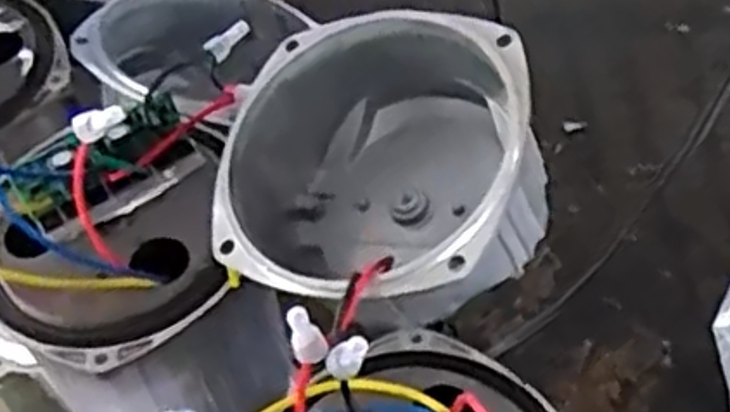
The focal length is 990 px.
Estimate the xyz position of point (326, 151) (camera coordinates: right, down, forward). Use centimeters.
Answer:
(-1.9, -2.7, 48.7)

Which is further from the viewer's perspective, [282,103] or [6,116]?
[6,116]

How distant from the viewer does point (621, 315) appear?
678 mm

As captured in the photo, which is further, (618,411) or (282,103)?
(618,411)

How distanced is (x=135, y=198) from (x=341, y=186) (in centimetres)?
9.8

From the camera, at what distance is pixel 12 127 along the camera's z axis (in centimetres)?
52.5

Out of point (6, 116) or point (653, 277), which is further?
point (653, 277)

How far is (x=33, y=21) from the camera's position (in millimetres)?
581

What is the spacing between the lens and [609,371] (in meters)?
0.66

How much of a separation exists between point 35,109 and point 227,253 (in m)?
0.18

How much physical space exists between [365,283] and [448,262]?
0.03 metres

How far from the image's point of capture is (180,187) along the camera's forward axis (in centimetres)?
48.5

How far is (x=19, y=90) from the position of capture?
0.53 metres

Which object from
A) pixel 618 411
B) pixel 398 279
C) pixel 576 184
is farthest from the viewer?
pixel 576 184

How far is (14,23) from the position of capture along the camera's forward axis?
1.858 feet

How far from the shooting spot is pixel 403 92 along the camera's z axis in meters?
0.47

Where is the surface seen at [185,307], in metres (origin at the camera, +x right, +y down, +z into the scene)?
(-0.079, 0.044, 0.443)

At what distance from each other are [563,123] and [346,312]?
17.74 inches

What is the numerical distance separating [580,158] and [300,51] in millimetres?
374

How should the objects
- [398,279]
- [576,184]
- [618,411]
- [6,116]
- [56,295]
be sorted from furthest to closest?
[576,184], [618,411], [6,116], [56,295], [398,279]

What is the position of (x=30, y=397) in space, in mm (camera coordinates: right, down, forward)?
(-514, 294, 1567)

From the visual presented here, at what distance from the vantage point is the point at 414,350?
424mm
